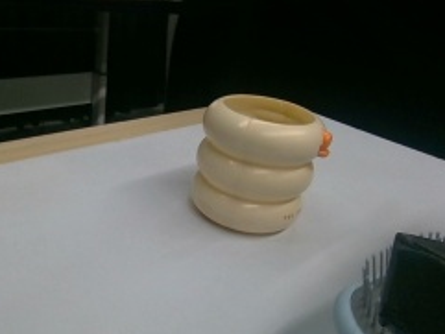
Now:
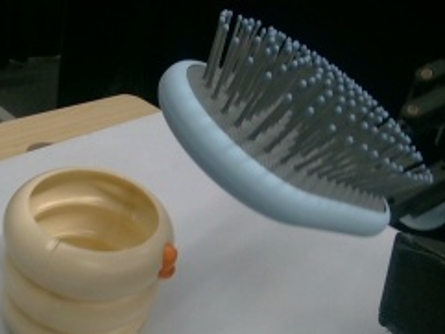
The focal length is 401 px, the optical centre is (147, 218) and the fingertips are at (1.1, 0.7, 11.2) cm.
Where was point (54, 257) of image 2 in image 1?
[247, 131]
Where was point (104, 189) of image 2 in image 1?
[267, 105]
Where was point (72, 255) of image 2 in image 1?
[260, 128]
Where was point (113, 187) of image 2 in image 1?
[273, 105]
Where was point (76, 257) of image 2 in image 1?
[263, 130]
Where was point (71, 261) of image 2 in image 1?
[259, 133]
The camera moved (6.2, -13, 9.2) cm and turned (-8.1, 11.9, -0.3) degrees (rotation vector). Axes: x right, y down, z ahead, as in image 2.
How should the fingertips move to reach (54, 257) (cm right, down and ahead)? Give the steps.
In image 1: (247, 131)
Lens distortion: small
Corrected for the turn = (247, 131) rotated by (8.1, -11.9, 0.3) degrees = (164, 73)
Disparity in y = 73 - 257 = -184 px
Pixels from centre = 73 - 218 = -145 px
Depth = (focal length × move down - pixels from centre × move ahead) / disparity = (401 × (-13) - (-145) × 9.2) / (-184) = (-5213 - (-1334)) / (-184) = -3879 / (-184) = 21.1 cm
Right of the camera = (x - centre x) × depth / focal length = (54 - 147) × 21.1 / 401 = -4.9 cm
Down from the camera = (y - centre y) × depth / focal length = (257 - 218) × 21.1 / 401 = 2.1 cm
Offset = (right, down, depth) - fingertips = (-4.9, 2.1, 21.1) - (1.1, 0.7, 11.2) = (-6.0, 1.4, 9.9) cm
Between the fingers? no
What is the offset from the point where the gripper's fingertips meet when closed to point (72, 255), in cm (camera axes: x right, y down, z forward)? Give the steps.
In image 1: (260, 128)
Lens distortion: small
Corrected for the turn = (260, 128) rotated by (8.1, -11.9, 0.3) degrees = (177, 71)
Disparity in y = 71 - 255 = -184 px
Pixels from centre = 71 - 218 = -147 px
Depth = (focal length × move down - pixels from centre × move ahead) / disparity = (401 × (-13) - (-147) × 9.2) / (-184) = (-5213 - (-1352.4)) / (-184) = -3860.6 / (-184) = 21.0 cm
Right of the camera = (x - centre x) × depth / focal length = (72 - 147) × 21.0 / 401 = -3.9 cm
Down from the camera = (y - centre y) × depth / focal length = (255 - 218) × 21.0 / 401 = 1.9 cm
Offset = (right, down, depth) - fingertips = (-3.9, 1.9, 21.0) - (1.1, 0.7, 11.2) = (-5.0, 1.2, 9.8) cm
Between the fingers? no
